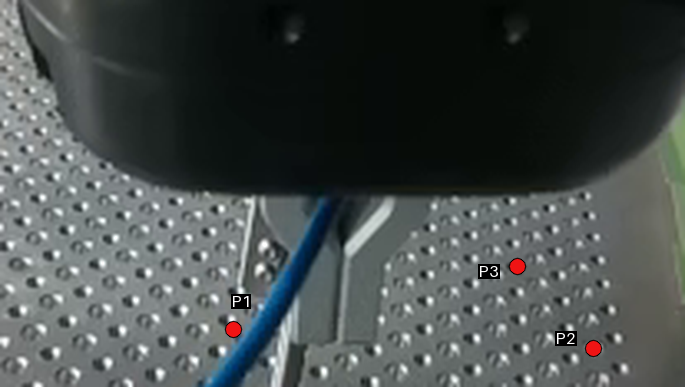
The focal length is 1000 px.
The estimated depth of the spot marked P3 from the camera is 47 centimetres.
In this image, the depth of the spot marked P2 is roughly 43 centimetres.
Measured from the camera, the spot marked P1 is 40 centimetres away.
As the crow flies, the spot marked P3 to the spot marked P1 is 15 centimetres.
